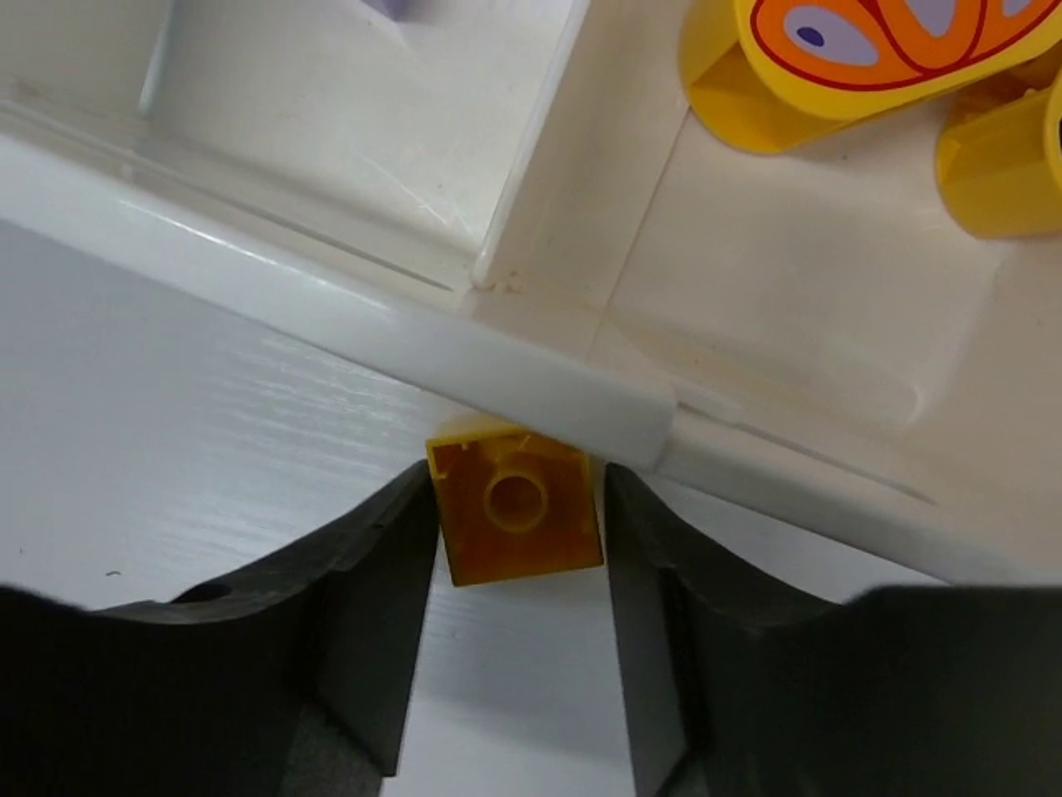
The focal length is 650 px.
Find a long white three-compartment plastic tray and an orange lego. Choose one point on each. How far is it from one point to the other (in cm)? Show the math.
Long white three-compartment plastic tray: at (473, 198), depth ~ 14.3 cm
Orange lego: at (515, 490), depth ~ 13.3 cm
Gap in the image plane ~ 6.3 cm
Depth gap = 14.3 - 13.3 = 1.0 cm
Distance = sqrt(gap in the image plane**2 + depth gap**2) = sqrt(6.3**2 + 1.0**2) = 6.4 cm
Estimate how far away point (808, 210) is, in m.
0.142
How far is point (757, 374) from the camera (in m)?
0.147
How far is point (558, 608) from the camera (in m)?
0.158
